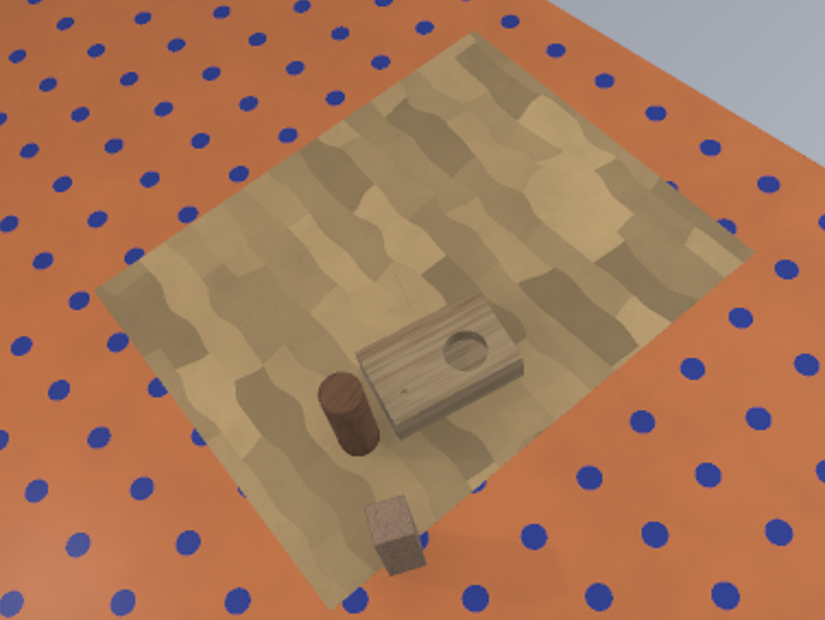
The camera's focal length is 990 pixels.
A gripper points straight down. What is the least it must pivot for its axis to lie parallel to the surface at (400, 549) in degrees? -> approximately 1°
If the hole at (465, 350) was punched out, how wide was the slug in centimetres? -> approximately 2.9 cm
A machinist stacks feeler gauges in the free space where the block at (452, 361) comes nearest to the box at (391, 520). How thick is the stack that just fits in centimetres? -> approximately 5.9 cm
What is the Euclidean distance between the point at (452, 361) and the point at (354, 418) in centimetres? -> approximately 9.0 cm
